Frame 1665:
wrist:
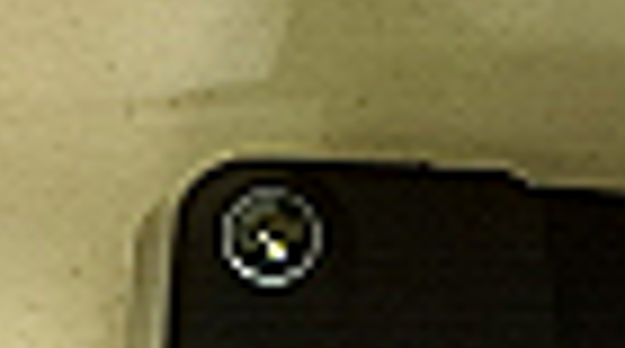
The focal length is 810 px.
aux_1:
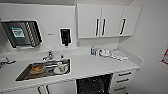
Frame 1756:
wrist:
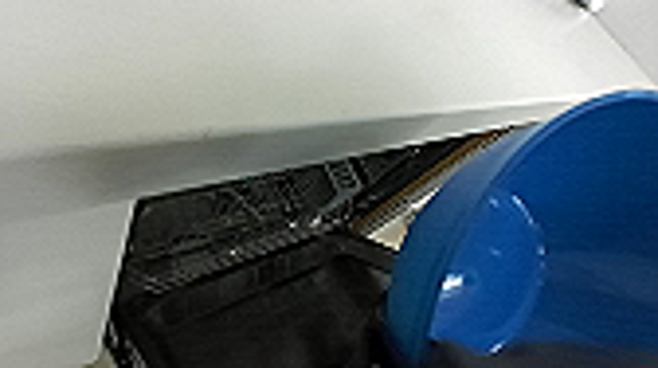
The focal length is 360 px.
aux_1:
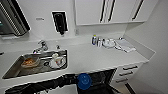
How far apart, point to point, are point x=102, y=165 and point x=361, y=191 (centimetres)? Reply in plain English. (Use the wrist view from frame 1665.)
roughly 38.5 cm
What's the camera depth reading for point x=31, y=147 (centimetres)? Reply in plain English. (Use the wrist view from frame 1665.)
82.0 cm or so.
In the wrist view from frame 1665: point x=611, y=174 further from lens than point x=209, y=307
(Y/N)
Y
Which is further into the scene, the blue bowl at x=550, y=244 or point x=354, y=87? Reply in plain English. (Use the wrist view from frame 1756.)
The blue bowl at x=550, y=244 is the farther one.
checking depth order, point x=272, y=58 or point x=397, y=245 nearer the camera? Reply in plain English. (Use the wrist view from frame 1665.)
Closer: point x=397, y=245
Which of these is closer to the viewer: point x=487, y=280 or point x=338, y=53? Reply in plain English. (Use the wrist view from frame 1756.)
Point x=338, y=53 is nearer.
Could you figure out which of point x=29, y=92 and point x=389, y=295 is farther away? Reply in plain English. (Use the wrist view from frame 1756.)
Point x=389, y=295 is further away.
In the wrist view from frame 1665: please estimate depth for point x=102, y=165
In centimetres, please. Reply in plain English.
Around 82.0 cm.
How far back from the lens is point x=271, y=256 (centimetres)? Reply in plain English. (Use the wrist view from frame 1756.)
Somewhere near 74.5 cm.
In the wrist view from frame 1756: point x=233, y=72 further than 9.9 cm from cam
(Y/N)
Y
